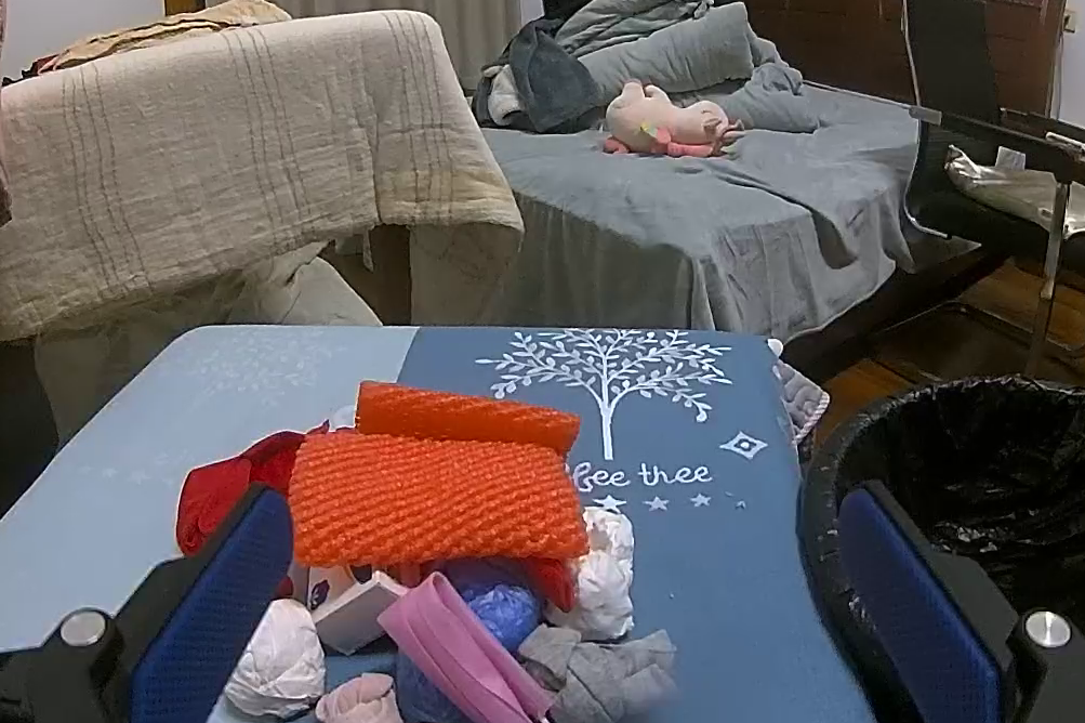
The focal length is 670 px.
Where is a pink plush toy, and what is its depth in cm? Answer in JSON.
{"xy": [644, 123], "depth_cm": 142.5}
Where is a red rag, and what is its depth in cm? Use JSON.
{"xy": [211, 495], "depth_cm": 35.0}
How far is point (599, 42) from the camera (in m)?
1.91
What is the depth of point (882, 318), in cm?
149.3
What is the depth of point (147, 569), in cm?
33.4
